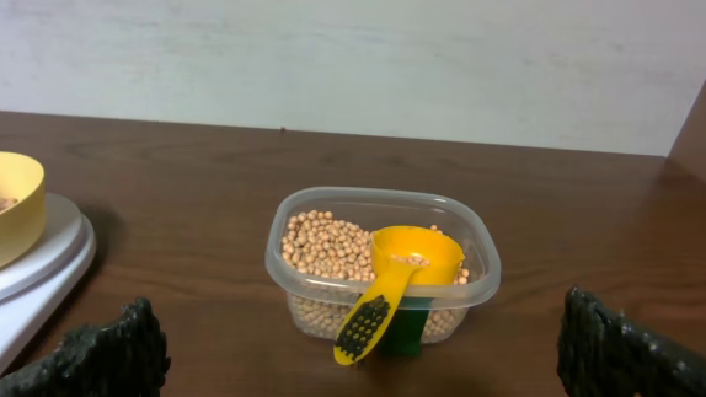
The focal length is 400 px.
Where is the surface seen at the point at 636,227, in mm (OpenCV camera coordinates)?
(329, 34, 460)

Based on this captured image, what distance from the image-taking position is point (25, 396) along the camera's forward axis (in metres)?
0.062

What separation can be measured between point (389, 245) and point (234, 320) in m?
0.129

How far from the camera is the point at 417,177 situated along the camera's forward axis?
51.7 centimetres

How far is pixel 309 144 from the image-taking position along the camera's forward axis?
0.571 meters

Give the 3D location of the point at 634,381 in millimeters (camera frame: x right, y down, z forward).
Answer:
(47, 31, 66)

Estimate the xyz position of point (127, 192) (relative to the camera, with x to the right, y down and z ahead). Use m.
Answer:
(-0.245, -0.007, 0.430)

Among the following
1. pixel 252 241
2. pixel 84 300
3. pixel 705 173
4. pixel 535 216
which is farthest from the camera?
pixel 705 173

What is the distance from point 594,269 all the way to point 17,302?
47.5cm

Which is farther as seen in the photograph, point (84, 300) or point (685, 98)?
point (685, 98)

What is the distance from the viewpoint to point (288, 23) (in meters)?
0.532

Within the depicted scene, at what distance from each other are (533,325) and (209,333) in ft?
0.815

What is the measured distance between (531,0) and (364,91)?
0.254 metres

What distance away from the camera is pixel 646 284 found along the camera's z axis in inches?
14.75

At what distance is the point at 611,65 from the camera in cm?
58.1

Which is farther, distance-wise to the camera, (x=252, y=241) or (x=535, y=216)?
(x=535, y=216)

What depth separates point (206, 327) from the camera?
0.949 ft

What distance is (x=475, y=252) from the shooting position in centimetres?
29.6

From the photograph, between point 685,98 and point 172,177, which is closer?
point 172,177

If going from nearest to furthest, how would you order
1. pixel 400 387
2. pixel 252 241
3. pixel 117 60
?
pixel 400 387, pixel 252 241, pixel 117 60

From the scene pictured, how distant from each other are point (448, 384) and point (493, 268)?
0.084m

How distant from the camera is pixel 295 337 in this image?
28.9cm

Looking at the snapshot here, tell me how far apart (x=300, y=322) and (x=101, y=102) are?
49.4 centimetres
